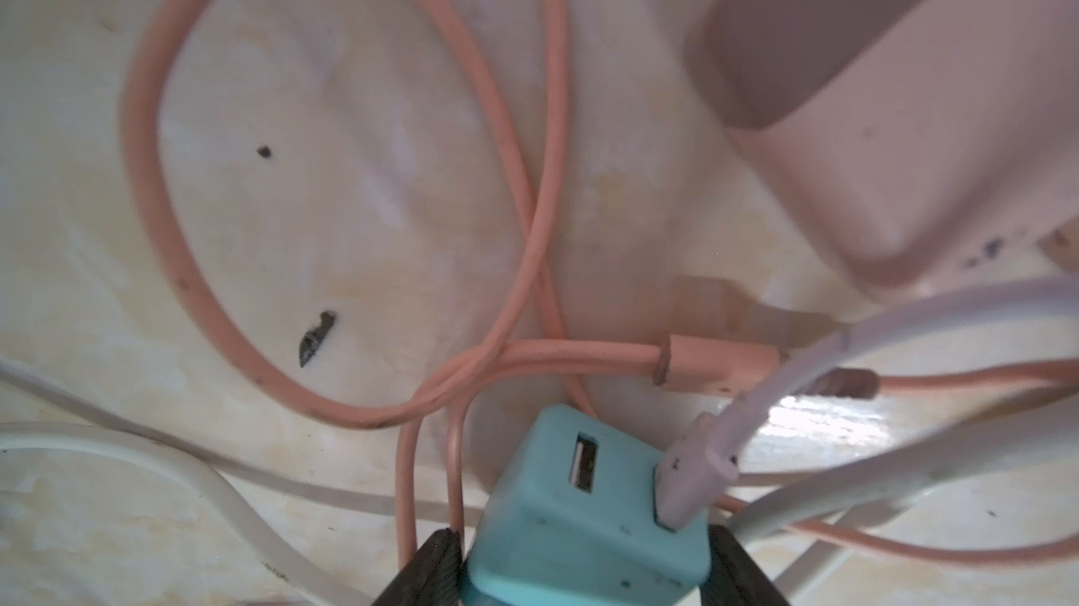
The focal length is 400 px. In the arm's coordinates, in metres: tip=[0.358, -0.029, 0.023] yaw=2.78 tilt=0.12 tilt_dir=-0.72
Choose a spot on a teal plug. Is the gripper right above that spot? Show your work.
Teal plug: at (577, 571)
Going straight down, the gripper lands at: (574, 556)
Offset right in the picture ~ 0.002 m
Offset up in the picture ~ 0.016 m, ignoring height (the point only appears below the landing spot because of the viewpoint)
Picture right, in the arm's axes = (cos(yaw), sin(yaw)) = (cos(2.78), sin(2.78)) = (-0.935, 0.354)
Picture up, in the arm's axes = (-sin(yaw), cos(yaw)) = (-0.354, -0.935)
Move = offset right * picture right + offset up * picture up = 0.002 * (-0.935, 0.354) + 0.016 * (-0.354, -0.935) = (-0.008, -0.014) m
New position = tip + move = (0.358, -0.029) + (-0.008, -0.014) = (0.350, -0.043) m
Length of the move = sqrt((-0.008)**2 + (-0.014)**2) = 0.016 m
Lined up (within 0.02 m)? 0.016 < 0.02, so yes
